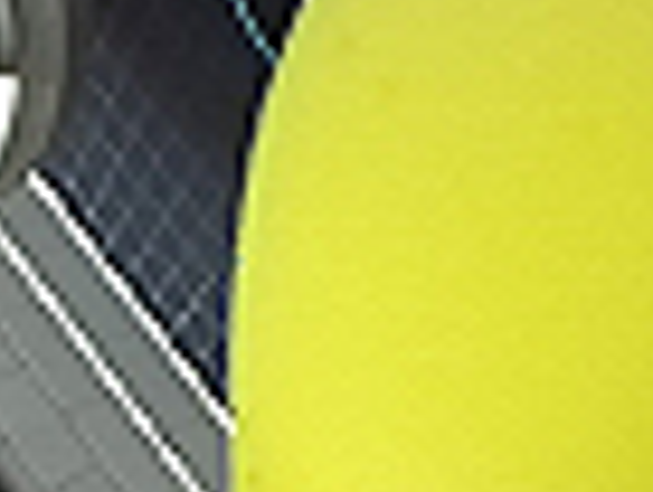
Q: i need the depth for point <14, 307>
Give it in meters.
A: 1.13 m, roughly.
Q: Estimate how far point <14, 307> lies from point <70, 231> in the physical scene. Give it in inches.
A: The distance is about 6 in.
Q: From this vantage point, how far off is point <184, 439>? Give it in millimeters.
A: 1098 mm.
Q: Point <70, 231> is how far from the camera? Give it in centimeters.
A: Its depth is about 125 cm.
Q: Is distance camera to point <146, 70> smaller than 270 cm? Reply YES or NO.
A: YES
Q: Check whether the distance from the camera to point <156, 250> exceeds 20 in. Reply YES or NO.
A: YES
